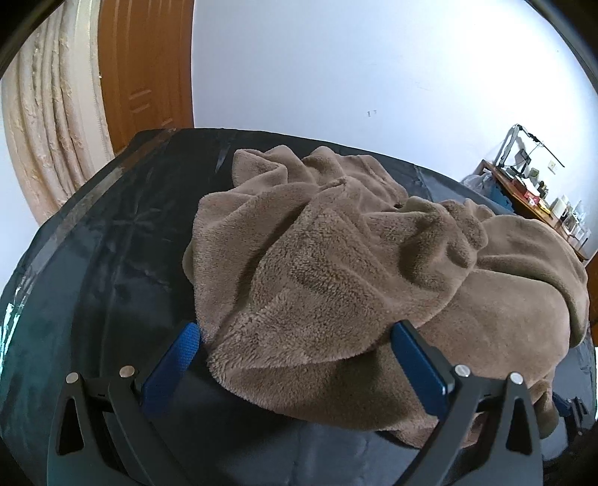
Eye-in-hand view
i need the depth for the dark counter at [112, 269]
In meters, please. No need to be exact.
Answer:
0.17 m
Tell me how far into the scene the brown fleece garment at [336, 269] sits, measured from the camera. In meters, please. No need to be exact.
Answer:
0.11 m
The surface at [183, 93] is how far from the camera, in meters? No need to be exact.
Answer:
1.09 m
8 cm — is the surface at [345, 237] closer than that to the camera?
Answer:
No
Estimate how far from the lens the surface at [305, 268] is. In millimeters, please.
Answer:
107 mm
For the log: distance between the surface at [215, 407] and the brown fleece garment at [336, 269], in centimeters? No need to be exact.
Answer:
12 cm
